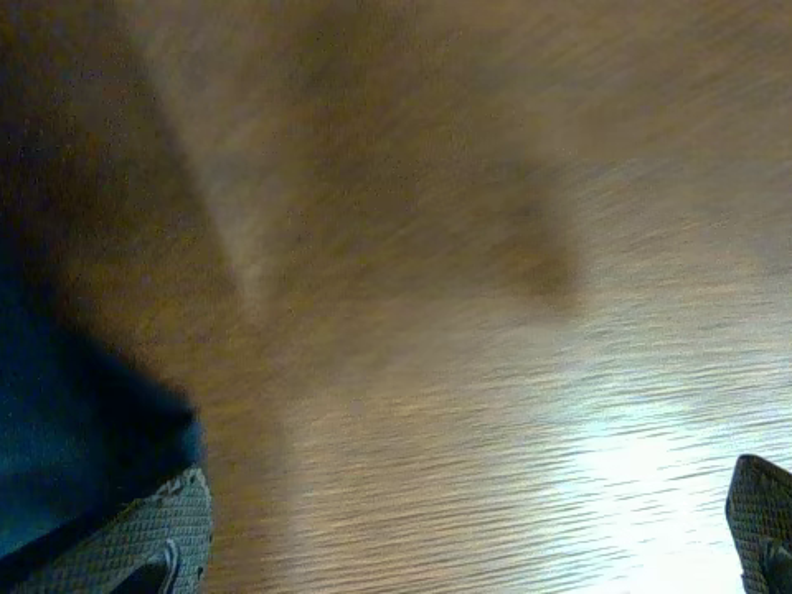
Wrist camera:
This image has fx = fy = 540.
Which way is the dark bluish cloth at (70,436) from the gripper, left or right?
left
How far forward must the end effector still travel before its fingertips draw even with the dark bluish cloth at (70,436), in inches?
0.5 inches
